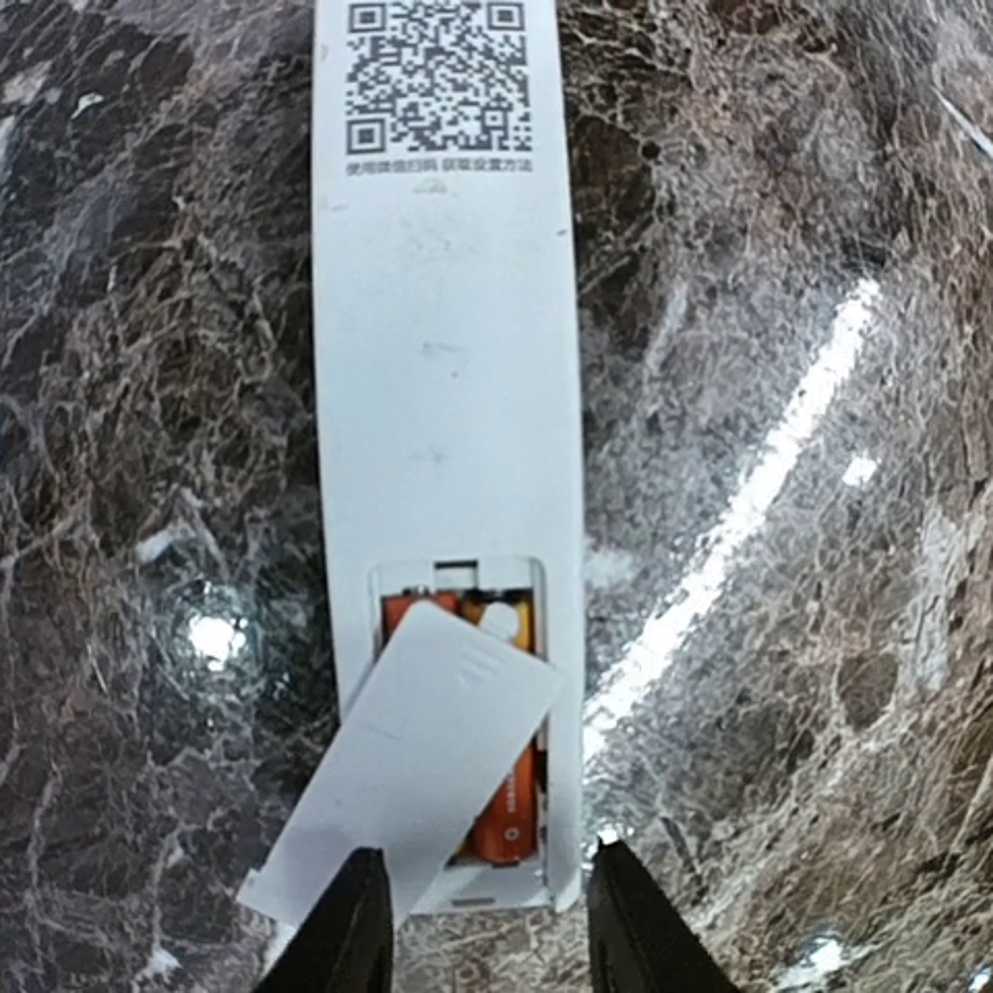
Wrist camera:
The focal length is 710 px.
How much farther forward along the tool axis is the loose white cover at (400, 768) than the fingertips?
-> 0.009 meters
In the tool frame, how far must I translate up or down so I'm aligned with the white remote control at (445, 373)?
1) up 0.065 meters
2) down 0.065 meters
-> 1)
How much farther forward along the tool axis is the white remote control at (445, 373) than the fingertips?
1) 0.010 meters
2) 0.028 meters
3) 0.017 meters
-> 2)
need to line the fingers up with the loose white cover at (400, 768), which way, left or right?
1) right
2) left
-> 2)
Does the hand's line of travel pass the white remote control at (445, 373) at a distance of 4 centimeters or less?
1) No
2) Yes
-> 1)
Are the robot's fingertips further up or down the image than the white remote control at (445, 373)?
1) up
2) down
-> 2)
